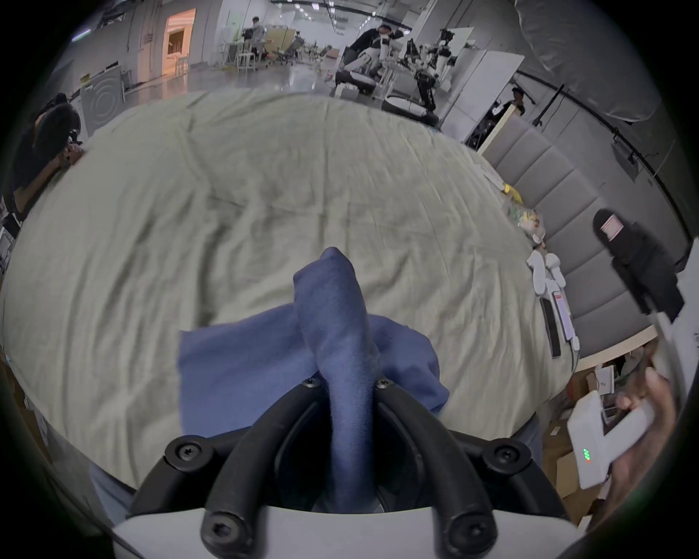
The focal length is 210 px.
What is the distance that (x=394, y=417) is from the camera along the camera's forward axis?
68 mm

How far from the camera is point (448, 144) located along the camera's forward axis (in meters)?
0.72

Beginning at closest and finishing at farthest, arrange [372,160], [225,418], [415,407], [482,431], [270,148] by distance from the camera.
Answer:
[415,407], [225,418], [482,431], [270,148], [372,160]

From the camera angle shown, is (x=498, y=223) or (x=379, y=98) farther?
(x=379, y=98)

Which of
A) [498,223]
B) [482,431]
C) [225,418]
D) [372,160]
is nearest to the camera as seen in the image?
[225,418]

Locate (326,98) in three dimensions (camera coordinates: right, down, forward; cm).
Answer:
(-9.2, -72.4, 61.0)

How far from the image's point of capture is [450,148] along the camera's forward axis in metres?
0.70

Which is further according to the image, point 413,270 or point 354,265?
point 413,270

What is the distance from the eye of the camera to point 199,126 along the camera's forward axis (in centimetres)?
32.0

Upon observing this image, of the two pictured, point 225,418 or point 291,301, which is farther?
point 291,301

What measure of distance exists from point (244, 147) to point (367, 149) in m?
0.28

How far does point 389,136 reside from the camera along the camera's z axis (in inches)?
20.76

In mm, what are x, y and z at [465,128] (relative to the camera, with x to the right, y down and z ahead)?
(1501, -1972, 1931)

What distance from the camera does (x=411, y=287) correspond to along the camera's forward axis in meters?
0.27

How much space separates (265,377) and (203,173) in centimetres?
32.0

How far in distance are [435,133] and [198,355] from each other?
112.6 centimetres

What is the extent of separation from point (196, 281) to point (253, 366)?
112 millimetres

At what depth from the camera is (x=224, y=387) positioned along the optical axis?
0.466 feet

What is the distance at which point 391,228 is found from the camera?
0.31 m

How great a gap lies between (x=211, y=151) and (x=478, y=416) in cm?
61.8

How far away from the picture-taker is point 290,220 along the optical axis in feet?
0.85

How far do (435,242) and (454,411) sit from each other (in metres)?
0.26

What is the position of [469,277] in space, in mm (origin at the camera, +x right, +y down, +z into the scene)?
(207, -4, 323)
